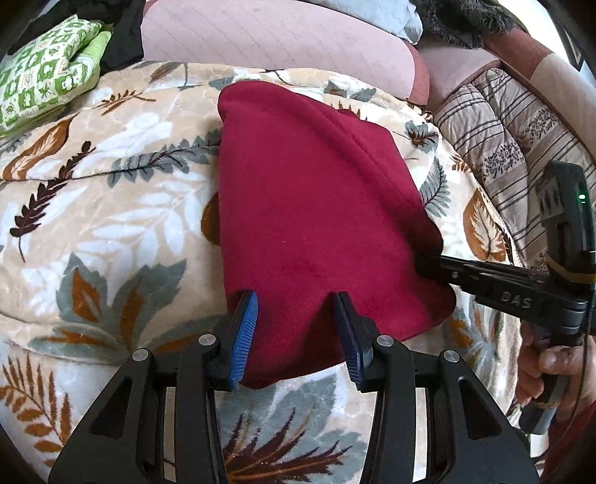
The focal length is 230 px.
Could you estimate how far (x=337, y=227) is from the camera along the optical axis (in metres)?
0.142

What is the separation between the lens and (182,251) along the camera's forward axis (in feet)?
0.543

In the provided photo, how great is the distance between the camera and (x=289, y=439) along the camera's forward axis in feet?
0.368

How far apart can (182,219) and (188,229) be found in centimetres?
1.2

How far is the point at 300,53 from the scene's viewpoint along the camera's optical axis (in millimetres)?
331

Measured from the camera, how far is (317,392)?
13.5cm

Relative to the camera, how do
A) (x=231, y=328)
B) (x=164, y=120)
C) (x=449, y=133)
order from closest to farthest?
(x=231, y=328)
(x=164, y=120)
(x=449, y=133)

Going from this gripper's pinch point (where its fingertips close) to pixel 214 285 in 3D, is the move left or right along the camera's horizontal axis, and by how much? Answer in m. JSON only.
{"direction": "left", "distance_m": 0.058}

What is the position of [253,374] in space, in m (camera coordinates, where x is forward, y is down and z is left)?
(0.103, 0.067, 0.022)

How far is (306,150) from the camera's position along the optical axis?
15.8 centimetres

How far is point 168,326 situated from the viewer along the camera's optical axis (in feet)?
0.430

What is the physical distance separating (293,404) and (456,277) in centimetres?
14.5

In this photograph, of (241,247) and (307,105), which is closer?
(241,247)

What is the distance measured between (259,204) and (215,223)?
70 mm

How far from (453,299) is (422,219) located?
0.251 ft

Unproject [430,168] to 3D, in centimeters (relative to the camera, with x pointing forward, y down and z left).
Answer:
(31.0, -12.1, -21.8)

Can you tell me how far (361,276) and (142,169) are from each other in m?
0.228

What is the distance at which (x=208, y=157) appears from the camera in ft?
0.713

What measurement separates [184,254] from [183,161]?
4.21 inches

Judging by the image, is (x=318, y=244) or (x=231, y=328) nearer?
(x=231, y=328)

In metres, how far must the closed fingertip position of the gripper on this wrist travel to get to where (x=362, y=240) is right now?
0.061

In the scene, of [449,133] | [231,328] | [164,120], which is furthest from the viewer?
[449,133]

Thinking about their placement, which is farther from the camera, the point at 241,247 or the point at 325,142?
the point at 325,142

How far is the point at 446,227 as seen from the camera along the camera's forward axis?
26.4 cm

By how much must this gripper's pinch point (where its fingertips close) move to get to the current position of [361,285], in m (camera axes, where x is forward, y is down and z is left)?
(0.004, -0.010, -0.041)

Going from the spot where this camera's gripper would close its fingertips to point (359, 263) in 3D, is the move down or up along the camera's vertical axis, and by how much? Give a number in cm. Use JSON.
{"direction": "up", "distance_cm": 2.2}

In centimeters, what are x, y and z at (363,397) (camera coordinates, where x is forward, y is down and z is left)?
(13.8, 11.5, -5.1)
